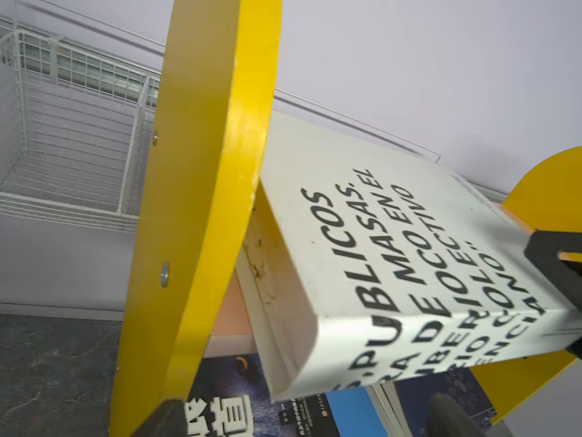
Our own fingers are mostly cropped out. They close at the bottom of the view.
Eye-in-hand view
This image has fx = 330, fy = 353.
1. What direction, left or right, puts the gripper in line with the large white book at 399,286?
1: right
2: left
1
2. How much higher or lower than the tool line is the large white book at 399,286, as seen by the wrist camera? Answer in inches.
Up by 0.7 in
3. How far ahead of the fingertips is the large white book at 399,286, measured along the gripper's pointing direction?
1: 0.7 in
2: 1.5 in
2
